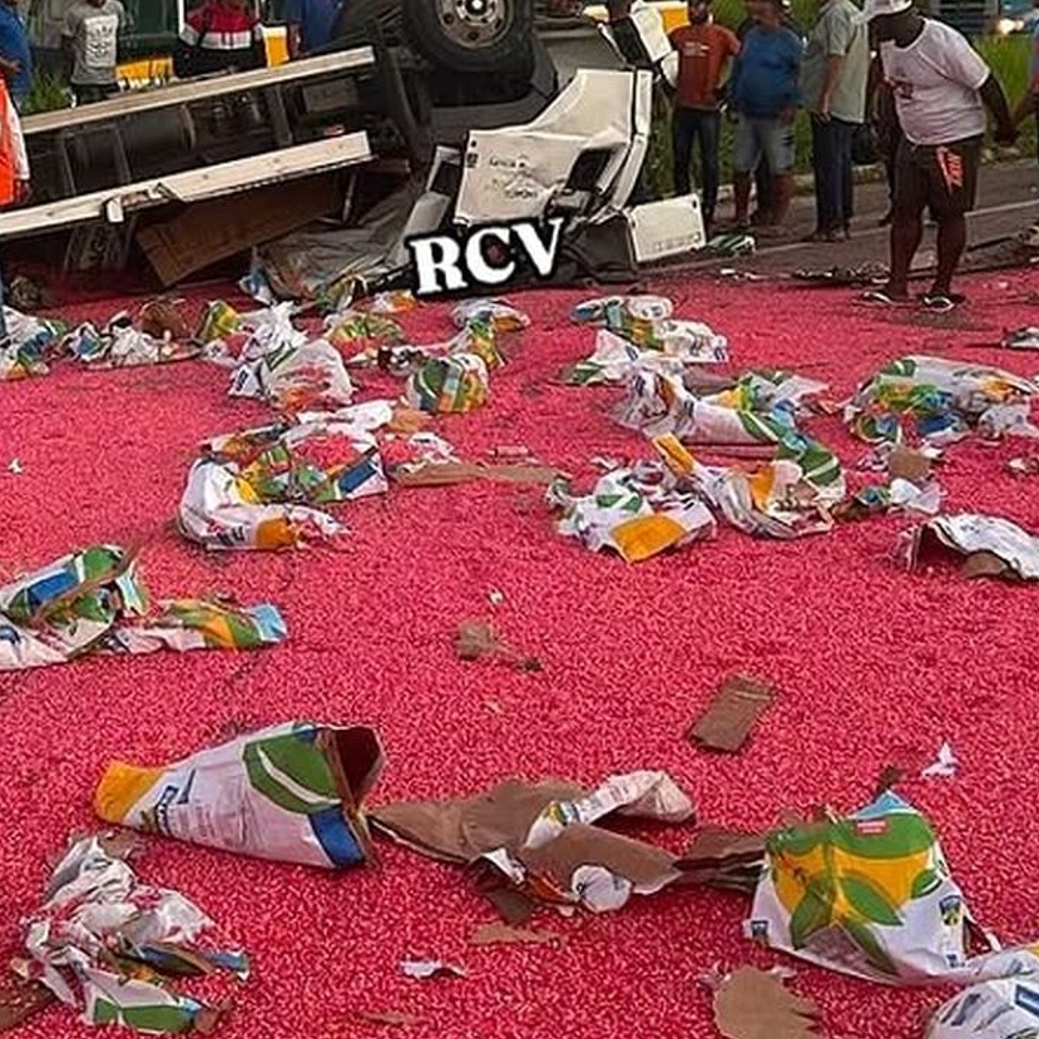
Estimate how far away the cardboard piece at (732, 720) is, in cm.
407.0
